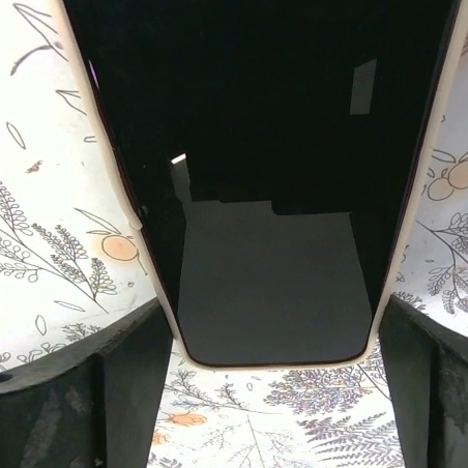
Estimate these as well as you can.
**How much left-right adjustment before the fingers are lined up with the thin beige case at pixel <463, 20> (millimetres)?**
right 40 millimetres

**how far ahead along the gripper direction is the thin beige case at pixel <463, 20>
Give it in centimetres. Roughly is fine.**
1 centimetre

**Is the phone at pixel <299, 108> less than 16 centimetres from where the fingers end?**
yes

